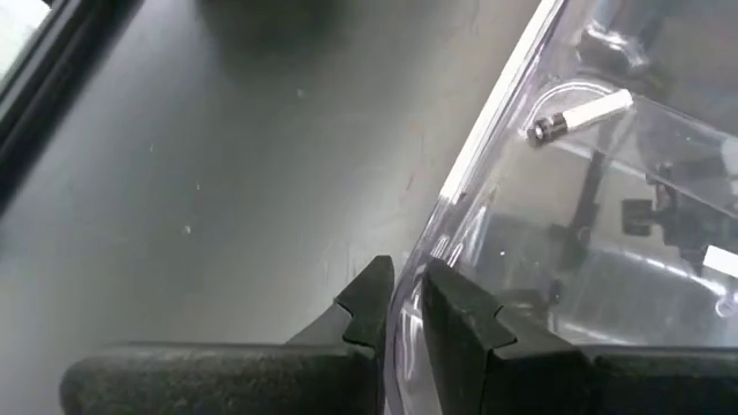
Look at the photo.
(1) Depth of the spot at (661,325) from the viewer? Tell me briefly.
Solution: Close to 0.167 meters.
(2) What's the depth of the spot at (556,148) in this frame? Answer in a sentence.
Solution: That's 0.188 meters.
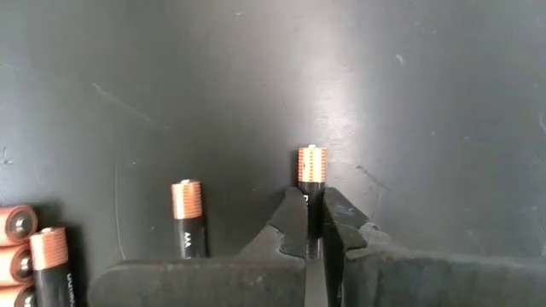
(3) Depth of the spot at (29,147) from the viewer? Tell me briefly.
Solution: Close to 0.109 meters.
(4) What's the depth of the spot at (525,31) in this frame? Answer in a sentence.
Solution: That's 0.121 meters.
